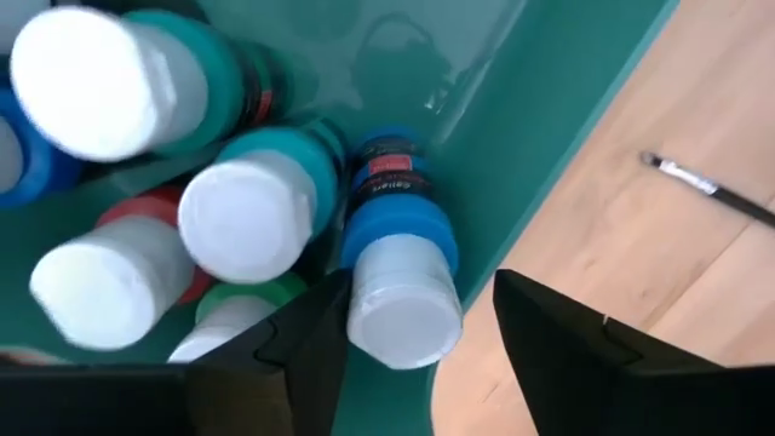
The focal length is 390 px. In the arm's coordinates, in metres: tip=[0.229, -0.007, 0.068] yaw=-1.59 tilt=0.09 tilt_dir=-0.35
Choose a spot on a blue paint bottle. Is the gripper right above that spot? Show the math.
Blue paint bottle: at (397, 262)
Going straight down, the gripper lands at: (426, 289)
Offset right in the image ≈ -0.009 m
Offset up in the image ≈ 0.015 m
Image right, in the arm's axes = (cos(yaw), sin(yaw)) = (cos(-1.59), sin(-1.59)) = (-0.019, -1.000)
Image up, in the arm's axes = (-sin(yaw), cos(yaw)) = (1.000, -0.019)
Move = offset right × image right + offset up × image up = -0.009 × (-0.019, -1.000) + 0.015 × (1.000, -0.019) = (0.015, 0.009) m
Target = tip + move = (0.229, -0.007) + (0.015, 0.009) = (0.244, 0.002) m
Length of the move = √(0.015² + 0.009²) = 0.017 m
Lined up (within 0.02 m)? 0.017 < 0.02, so yes
